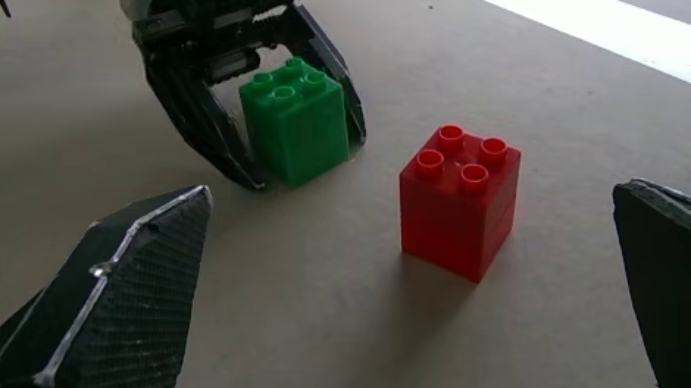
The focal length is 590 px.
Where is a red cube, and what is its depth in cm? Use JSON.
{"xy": [462, 178], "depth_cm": 18.0}
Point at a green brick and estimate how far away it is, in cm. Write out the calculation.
Position in the image: (294, 109)
Edge pixels: (275, 71), (321, 172)
Apparent span = sqrt((321 - 275)**2 + (172 - 71)**2) = 111 px
Real span ~ 4.5 cm
Depth = focal length * real span / apparent span = 590 * 4.5 / 111 = 23.9 cm
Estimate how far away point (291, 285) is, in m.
0.197
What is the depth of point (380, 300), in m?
0.191
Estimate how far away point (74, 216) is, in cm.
23.1
